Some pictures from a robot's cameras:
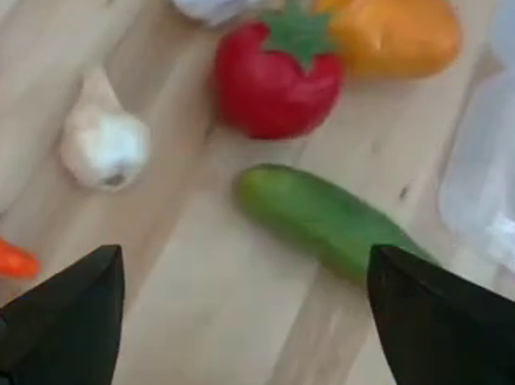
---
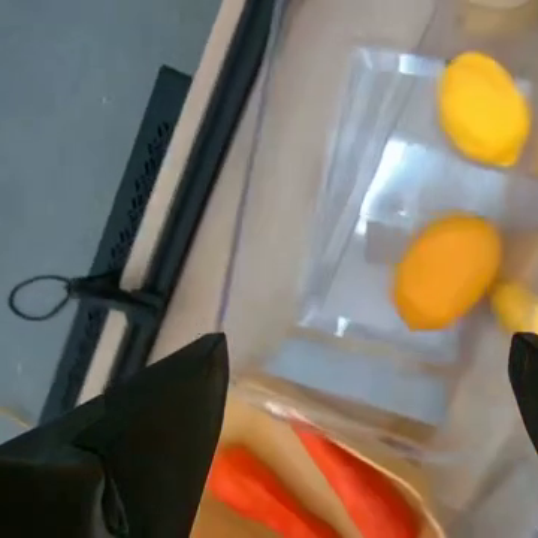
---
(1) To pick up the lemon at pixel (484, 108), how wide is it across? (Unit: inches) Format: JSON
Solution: {"estimate_in": 2.3}
